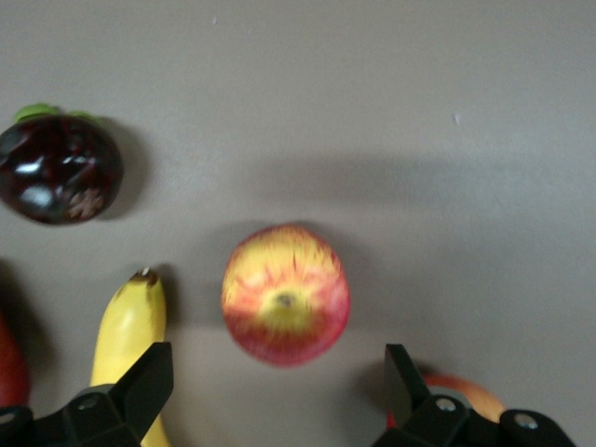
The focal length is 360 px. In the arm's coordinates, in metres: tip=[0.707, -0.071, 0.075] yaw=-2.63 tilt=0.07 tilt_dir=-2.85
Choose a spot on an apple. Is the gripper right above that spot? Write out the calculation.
Apple: pixel (286, 305)
Where the gripper would land: (278, 348)
Gap right in the picture ≈ 0.004 m
Gap up in the picture ≈ 0.022 m
Picture right, in the arm's axes = (cos(yaw), sin(yaw)) = (cos(-2.63), sin(-2.63)) = (-0.872, -0.490)
Picture up, in the arm's axes = (-sin(yaw), cos(yaw)) = (0.490, -0.872)
Move = gap right * picture right + gap up * picture up = 0.004 * (-0.872, -0.490) + 0.022 * (0.490, -0.872) = (0.007, -0.021) m
New position = tip + move = (0.707, -0.071) + (0.007, -0.021) = (0.714, -0.092) m
Length of the move = sqrt(0.007^2 + (-0.021)^2) = 0.022 m
Lined up (within 0.02 m)? 0.022 >= 0.02, so no
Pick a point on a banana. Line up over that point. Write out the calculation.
Banana: pixel (128, 329)
Where the gripper would land: (278, 348)
Gap right in the picture ≈ -0.085 m
Gap up in the picture ≈ 0.002 m
Picture right, in the arm's axes = (cos(yaw), sin(yaw)) = (cos(-2.63), sin(-2.63)) = (-0.872, -0.490)
Picture up, in the arm's axes = (-sin(yaw), cos(yaw)) = (0.490, -0.872)
Move = gap right * picture right + gap up * picture up = -0.085 * (-0.872, -0.490) + 0.002 * (0.490, -0.872) = (0.075, 0.040) m
New position = tip + move = (0.707, -0.071) + (0.075, 0.040) = (0.782, -0.031) m
Length of the move = sqrt(0.075^2 + 0.040^2) = 0.085 m
Lined up already (within 0.02 m)? 0.085 >= 0.02, so no
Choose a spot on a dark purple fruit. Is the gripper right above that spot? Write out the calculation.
Dark purple fruit: pixel (57, 169)
Where the gripper would land: (278, 348)
Gap right in the picture ≈ -0.107 m
Gap up in the picture ≈ 0.092 m
Picture right, in the arm's axes = (cos(yaw), sin(yaw)) = (cos(-2.63), sin(-2.63)) = (-0.872, -0.490)
Picture up, in the arm's axes = (-sin(yaw), cos(yaw)) = (0.490, -0.872)
Move = gap right * picture right + gap up * picture up = -0.107 * (-0.872, -0.490) + 0.092 * (0.490, -0.872) = (0.138, -0.028) m
New position = tip + move = (0.707, -0.071) + (0.138, -0.028) = (0.845, -0.099) m
Length of the move = sqrt(0.138^2 + (-0.028)^2) = 0.141 m
Lined up (within 0.02 m)? 0.141 >= 0.02, so no
